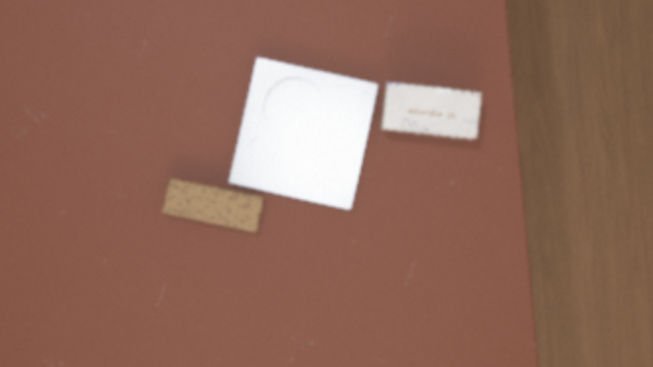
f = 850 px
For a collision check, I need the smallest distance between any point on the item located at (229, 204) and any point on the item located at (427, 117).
11 cm.

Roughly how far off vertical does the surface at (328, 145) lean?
90 deg.

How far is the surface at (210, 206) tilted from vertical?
90 deg.

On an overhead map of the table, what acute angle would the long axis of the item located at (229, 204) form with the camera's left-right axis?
12 deg.

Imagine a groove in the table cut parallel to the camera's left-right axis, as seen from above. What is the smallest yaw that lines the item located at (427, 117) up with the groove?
6 deg.

